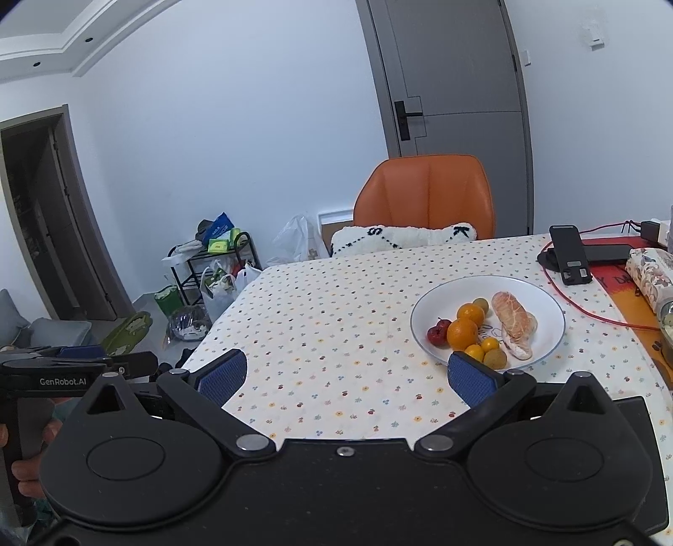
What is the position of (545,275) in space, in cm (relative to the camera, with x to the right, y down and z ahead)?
(35.7, -0.4, 48.2)

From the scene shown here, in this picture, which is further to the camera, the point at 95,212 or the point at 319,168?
the point at 95,212

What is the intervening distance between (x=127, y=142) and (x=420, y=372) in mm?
2608

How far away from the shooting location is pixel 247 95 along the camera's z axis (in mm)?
1649

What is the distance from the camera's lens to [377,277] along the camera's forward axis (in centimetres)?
61.0

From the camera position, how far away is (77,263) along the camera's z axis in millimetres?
2177

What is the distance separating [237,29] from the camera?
1427mm

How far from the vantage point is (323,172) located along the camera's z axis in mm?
1840

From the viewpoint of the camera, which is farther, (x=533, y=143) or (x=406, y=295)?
(x=533, y=143)

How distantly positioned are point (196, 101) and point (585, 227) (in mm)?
2363

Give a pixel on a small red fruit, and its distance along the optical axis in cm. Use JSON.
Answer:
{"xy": [437, 334], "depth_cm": 38.3}

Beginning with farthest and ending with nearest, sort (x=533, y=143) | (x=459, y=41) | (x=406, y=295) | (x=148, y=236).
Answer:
(x=148, y=236) > (x=533, y=143) > (x=459, y=41) > (x=406, y=295)

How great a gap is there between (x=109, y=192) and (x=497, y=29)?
311.6 cm

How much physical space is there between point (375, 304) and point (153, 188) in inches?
88.80

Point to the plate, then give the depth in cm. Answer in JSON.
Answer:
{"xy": [547, 302], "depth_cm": 36.9}

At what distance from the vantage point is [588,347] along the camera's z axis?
31.2cm

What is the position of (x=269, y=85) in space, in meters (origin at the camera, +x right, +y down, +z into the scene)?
(-0.465, -1.166, 1.612)

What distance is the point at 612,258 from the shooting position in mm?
453

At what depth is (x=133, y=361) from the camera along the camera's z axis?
0.188m
